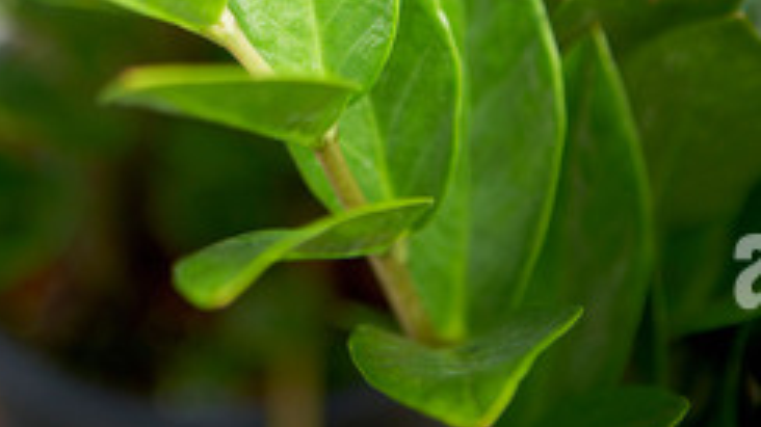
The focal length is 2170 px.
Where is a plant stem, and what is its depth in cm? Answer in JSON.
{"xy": [347, 197], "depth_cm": 32.9}
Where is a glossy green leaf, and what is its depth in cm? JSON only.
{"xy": [494, 123], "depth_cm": 36.7}
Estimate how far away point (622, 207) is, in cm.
37.6
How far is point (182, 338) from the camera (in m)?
0.648
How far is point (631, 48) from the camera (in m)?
0.376
